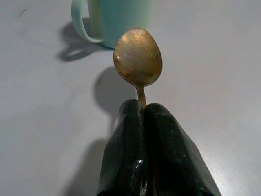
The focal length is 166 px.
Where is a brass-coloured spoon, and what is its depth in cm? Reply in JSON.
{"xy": [138, 57], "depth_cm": 13.1}
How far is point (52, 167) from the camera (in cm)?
11.1
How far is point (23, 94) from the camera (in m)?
0.146
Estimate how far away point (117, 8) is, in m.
0.147
